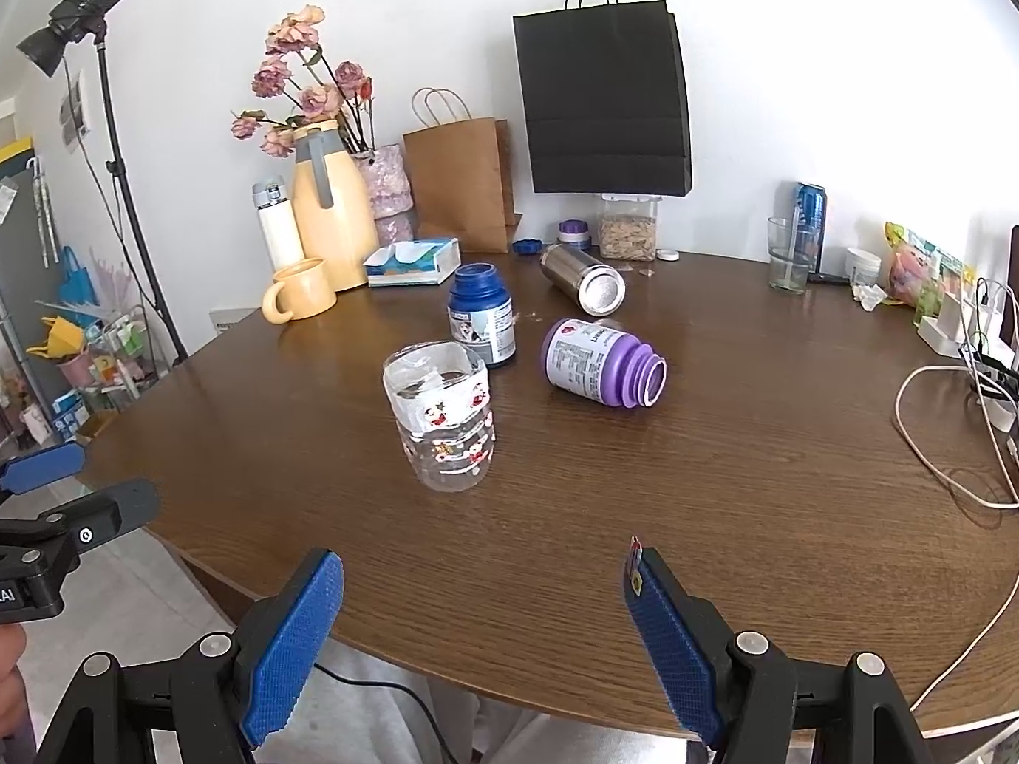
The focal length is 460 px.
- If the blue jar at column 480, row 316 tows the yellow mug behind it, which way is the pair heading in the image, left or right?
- right
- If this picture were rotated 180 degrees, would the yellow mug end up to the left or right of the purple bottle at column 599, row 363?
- right
